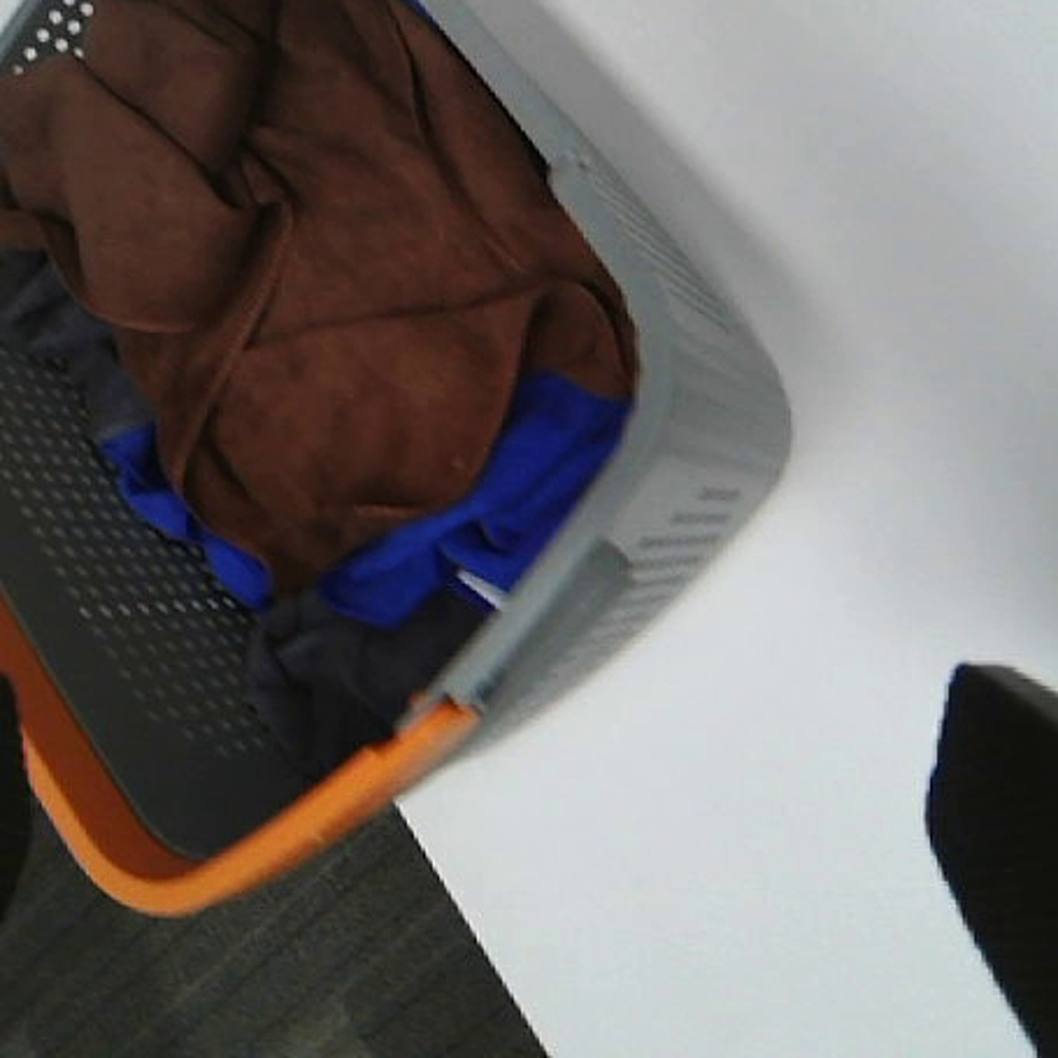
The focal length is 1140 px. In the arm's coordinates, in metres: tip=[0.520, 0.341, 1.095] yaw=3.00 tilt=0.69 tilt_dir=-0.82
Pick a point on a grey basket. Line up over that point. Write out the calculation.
Grey basket: at (670, 456)
Going straight down, the gripper lands at: (985, 586)
Offset right in the picture ≈ -0.051 m
Offset up in the picture ≈ 0.040 m
Picture right, in the arm's axes = (cos(yaw), sin(yaw)) = (cos(3.00), sin(3.00)) = (-0.990, 0.141)
Picture up, in the arm's axes = (-sin(yaw), cos(yaw)) = (-0.141, -0.990)
Move = offset right · picture right + offset up · picture up = -0.051 · (-0.990, 0.141) + 0.040 · (-0.141, -0.990) = (0.045, -0.047) m
Target = tip + move = (0.520, 0.341) + (0.045, -0.047) = (0.565, 0.294) m
Length of the move = √(0.045² + (-0.047)²) = 0.065 m
Lined up before the move (within 0.02 m)? 0.065 ≥ 0.02, so no
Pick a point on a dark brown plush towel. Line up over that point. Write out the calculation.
Dark brown plush towel: at (301, 247)
Going straight down, the gripper lands at: (985, 586)
Offset right in the picture ≈ -0.255 m
Offset up in the picture ≈ 0.135 m
Picture right, in the arm's axes = (cos(yaw), sin(yaw)) = (cos(3.00), sin(3.00)) = (-0.990, 0.141)
Picture up, in the arm's axes = (-sin(yaw), cos(yaw)) = (-0.141, -0.990)
Move = offset right · picture right + offset up · picture up = -0.255 · (-0.990, 0.141) + 0.135 · (-0.141, -0.990) = (0.233, -0.170) m
Target = tip + move = (0.520, 0.341) + (0.233, -0.170) = (0.753, 0.171) m
Length of the move = √(0.233² + (-0.170)²) = 0.288 m
Lined up before the move (within 0.02 m)? 0.288 ≥ 0.02, so no
